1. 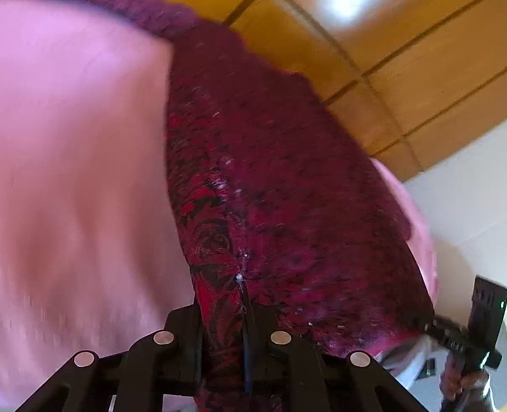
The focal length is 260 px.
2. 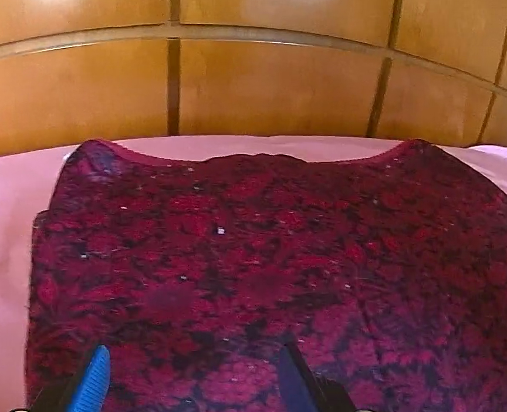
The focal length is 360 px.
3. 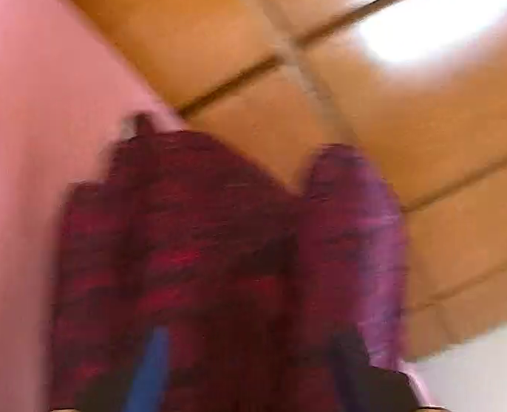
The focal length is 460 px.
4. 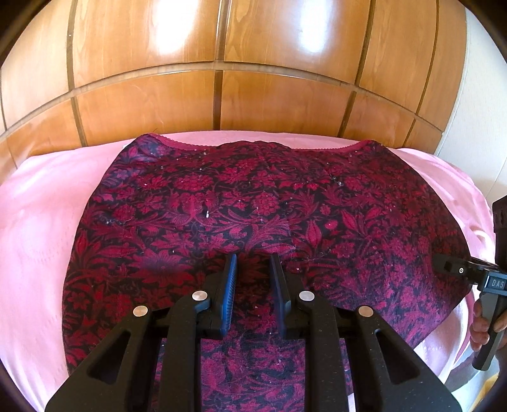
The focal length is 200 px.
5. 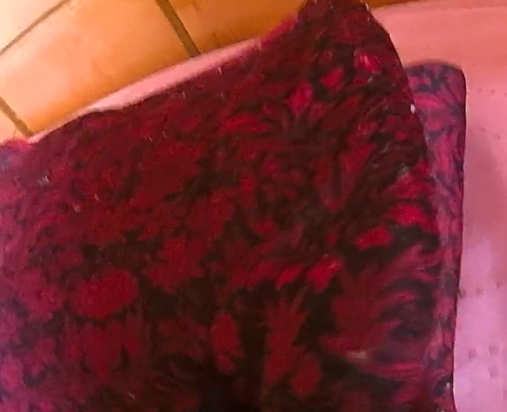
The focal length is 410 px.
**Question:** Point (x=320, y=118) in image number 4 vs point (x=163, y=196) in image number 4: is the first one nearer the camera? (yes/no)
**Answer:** No

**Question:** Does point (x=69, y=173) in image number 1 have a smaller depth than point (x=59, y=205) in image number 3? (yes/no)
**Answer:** Yes

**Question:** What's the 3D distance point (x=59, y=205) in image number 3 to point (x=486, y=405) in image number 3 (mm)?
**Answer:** About 1474 mm

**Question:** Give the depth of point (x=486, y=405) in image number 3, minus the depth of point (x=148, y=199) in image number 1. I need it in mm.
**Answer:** 1093 mm

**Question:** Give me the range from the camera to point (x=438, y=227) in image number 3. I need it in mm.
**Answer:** About 828 mm

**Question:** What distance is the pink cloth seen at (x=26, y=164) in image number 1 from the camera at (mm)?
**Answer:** About 94 mm

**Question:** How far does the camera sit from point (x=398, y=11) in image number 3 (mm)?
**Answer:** About 512 mm

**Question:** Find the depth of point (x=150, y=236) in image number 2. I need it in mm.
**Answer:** About 179 mm

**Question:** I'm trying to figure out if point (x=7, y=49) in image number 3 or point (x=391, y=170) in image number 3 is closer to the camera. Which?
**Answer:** Point (x=7, y=49) in image number 3

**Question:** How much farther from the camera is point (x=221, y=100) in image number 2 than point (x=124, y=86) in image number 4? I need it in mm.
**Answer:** 247 mm

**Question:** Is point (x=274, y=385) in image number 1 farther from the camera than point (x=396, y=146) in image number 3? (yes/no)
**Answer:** No

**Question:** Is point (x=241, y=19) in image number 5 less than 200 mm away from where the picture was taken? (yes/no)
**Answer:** No

